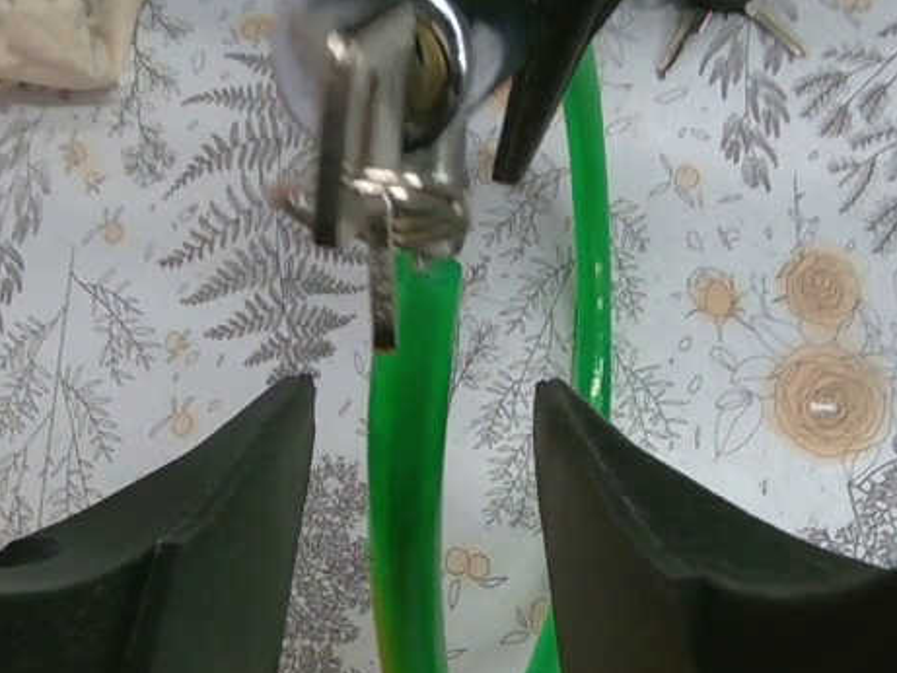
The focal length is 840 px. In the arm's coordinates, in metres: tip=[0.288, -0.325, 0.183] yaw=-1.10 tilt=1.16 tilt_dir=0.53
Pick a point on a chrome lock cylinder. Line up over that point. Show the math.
Chrome lock cylinder: at (399, 39)
Where the gripper would land: (423, 392)
Offset right in the image ~ 0.009 m (as if seen from straight overhead; perspective puts the point's pixel left of the landing spot)
Offset up in the image ~ 0.022 m
Image right, in the arm's axes = (cos(yaw), sin(yaw)) = (cos(-1.10), sin(-1.10)) = (0.454, -0.891)
Image up, in the arm's axes = (-sin(yaw), cos(yaw)) = (0.891, 0.454)
Move = offset right * image right + offset up * image up = 0.009 * (0.454, -0.891) + 0.022 * (0.891, 0.454) = (0.024, 0.002) m
Goal = tip + move = (0.288, -0.325) + (0.024, 0.002) = (0.312, -0.323) m
Distance to move = sqrt(0.024**2 + 0.002**2) = 0.024 m
Already lined up (within 0.02 m)? 0.024 >= 0.02, so no
